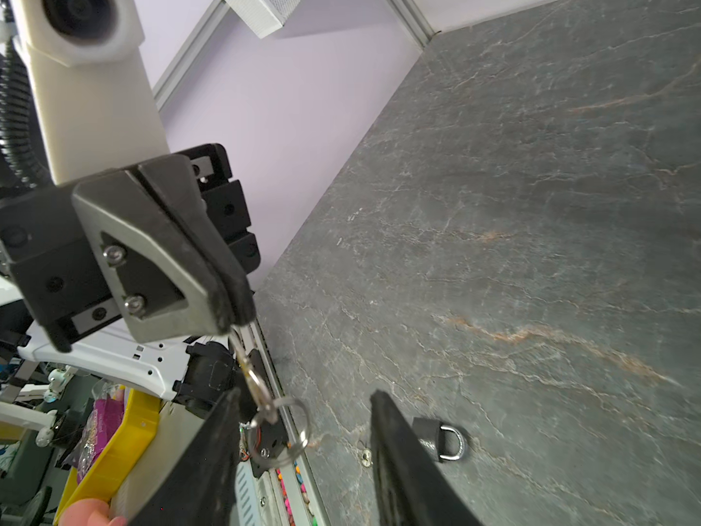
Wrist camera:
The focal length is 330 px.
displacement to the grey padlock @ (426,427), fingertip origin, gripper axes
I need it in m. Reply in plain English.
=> About 0.120 m right, 0.218 m down and 0.135 m forward.
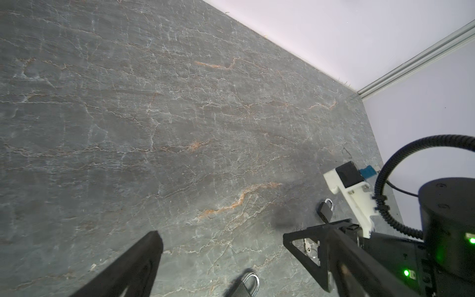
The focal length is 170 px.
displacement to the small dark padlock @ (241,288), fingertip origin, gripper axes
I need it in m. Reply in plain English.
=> About 0.003 m right, 0.176 m down and 0.061 m forward.
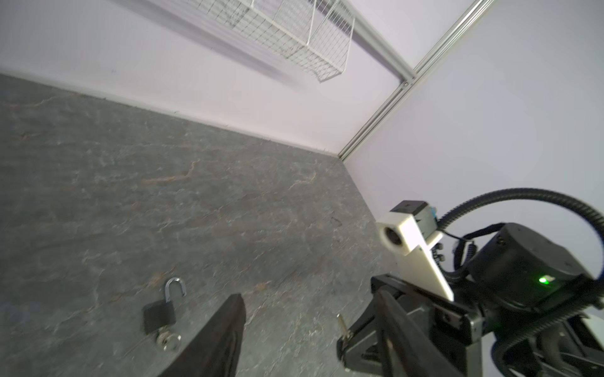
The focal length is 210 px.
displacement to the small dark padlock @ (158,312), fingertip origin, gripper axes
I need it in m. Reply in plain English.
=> About 0.194 m left, 0.178 m down and 0.122 m forward.
